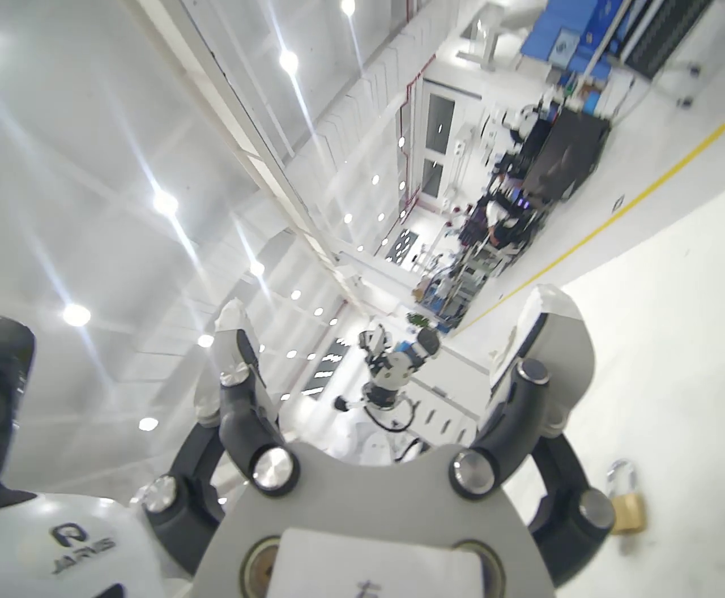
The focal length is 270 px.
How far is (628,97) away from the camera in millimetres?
2882

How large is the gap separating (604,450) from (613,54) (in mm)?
2531

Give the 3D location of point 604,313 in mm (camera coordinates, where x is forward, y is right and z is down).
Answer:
(456, 429, 62)

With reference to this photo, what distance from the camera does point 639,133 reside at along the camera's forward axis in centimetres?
223.2

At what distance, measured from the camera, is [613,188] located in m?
2.32

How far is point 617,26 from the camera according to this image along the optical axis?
4.982 ft

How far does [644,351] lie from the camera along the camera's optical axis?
0.33 meters

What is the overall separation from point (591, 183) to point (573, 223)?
0.56 metres

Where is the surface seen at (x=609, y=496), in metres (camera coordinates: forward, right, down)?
(0.264, 0.273, 0.240)

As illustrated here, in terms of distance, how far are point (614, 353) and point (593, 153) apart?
3.68 m

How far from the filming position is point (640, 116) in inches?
91.94

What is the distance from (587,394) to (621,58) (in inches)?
95.27

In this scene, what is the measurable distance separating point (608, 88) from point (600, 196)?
2.96m

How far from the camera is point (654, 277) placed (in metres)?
0.38

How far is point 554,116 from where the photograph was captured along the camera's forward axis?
3.15 metres

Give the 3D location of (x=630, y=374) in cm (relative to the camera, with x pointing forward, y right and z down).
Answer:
(33.5, 35.8, 12.8)

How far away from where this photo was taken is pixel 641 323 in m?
0.36

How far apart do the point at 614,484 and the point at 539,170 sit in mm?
3869
